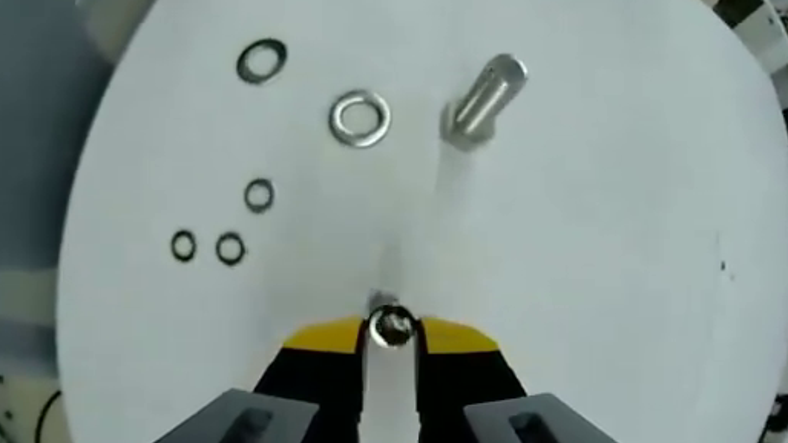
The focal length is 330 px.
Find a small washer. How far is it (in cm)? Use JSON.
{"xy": [269, 43], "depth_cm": 19.3}
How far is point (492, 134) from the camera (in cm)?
17.5
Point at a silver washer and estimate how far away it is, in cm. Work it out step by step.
Position in the image: (361, 97)
Endpoints: (330, 118), (390, 118)
Size in pixels = 390 - 330 = 60 px
True size ~ 3.4 cm
Distance = focal length * true size / size in pixels = 330 * 3.4 / 60 = 18.7 cm
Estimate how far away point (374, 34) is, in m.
0.200
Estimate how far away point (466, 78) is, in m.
0.195
